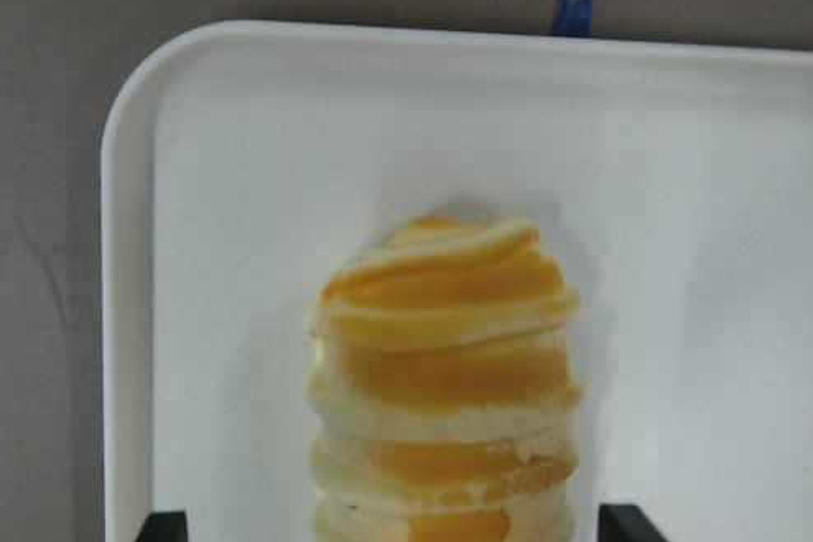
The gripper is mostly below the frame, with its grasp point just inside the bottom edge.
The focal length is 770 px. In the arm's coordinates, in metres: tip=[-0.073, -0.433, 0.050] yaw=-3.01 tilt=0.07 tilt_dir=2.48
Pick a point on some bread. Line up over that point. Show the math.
Bread: at (443, 402)
Where the gripper would land: (383, 506)
Error right in the picture ≈ 0.013 m
Error up in the picture ≈ 0.023 m
Picture right, in the arm's axes = (cos(yaw), sin(yaw)) = (cos(-3.01), sin(-3.01)) = (-0.991, -0.131)
Picture up, in the arm's axes = (-sin(yaw), cos(yaw)) = (0.131, -0.991)
Move = error right · picture right + error up · picture up = 0.013 · (-0.991, -0.131) + 0.023 · (0.131, -0.991) = (-0.010, -0.024) m
New position = tip + move = (-0.073, -0.433) + (-0.010, -0.024) = (-0.083, -0.457) m
Length of the move = √((-0.010)² + (-0.024)²) = 0.026 m
Already lined up (within 0.02 m)? 0.026 ≥ 0.02, so no
